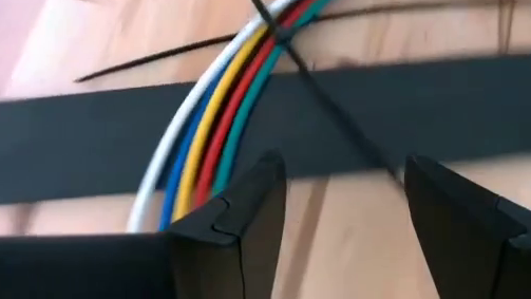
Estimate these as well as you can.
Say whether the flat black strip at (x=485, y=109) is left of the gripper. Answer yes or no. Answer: No.
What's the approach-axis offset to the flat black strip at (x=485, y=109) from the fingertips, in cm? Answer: 5.5
